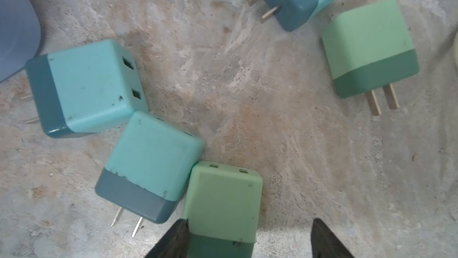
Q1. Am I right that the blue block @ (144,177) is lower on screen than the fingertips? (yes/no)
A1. no

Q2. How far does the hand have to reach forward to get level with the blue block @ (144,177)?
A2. roughly 1.5 centimeters

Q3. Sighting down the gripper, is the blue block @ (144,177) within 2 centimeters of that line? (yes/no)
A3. no

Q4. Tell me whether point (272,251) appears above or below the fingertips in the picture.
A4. below

